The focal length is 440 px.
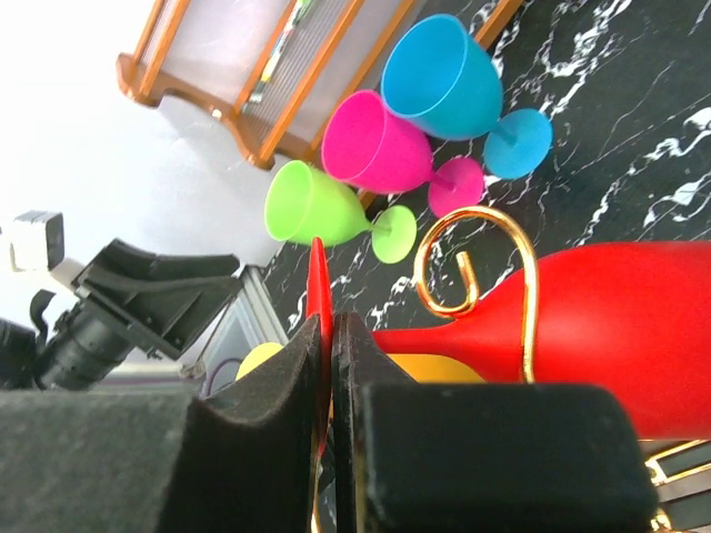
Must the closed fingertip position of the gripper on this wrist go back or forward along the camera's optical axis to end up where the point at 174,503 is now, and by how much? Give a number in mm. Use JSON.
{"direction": "back", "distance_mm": 114}

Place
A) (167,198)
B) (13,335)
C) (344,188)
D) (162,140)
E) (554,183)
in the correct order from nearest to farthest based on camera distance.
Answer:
(13,335)
(554,183)
(344,188)
(162,140)
(167,198)

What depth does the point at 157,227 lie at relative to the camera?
0.675 metres

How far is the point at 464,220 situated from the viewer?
486 mm

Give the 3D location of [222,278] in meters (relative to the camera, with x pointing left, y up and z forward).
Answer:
(0.115, -0.006, 0.376)

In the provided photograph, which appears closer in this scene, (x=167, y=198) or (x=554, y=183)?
(x=554, y=183)

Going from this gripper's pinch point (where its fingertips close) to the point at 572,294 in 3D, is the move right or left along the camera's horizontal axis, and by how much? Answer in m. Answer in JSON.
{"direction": "right", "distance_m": 0.085}

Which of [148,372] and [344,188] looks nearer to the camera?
[344,188]

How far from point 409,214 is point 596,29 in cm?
26.4

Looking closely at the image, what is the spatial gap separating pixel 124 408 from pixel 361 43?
66.8cm

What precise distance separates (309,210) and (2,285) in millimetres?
507

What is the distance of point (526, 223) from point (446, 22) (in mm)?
201

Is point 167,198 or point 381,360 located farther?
point 167,198

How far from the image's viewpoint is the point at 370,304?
1.880 feet

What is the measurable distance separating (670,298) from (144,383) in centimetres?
87.2

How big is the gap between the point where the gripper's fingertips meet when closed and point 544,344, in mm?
75

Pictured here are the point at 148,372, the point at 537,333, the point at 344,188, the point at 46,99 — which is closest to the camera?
the point at 537,333

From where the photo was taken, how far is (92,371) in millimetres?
367

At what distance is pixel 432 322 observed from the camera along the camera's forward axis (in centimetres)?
49.6

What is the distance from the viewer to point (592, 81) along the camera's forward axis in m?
0.407

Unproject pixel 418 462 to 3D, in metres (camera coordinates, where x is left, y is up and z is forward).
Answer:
(-0.005, -0.014, 0.032)

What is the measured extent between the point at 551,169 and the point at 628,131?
6.9 centimetres

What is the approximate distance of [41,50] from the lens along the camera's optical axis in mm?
472

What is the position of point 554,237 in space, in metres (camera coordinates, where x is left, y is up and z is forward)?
(-0.187, 0.032, 0.410)

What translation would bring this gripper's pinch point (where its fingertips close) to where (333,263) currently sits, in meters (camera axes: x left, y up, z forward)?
(0.025, 0.027, 0.490)

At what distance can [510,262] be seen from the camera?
438mm

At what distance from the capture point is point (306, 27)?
51.4 cm
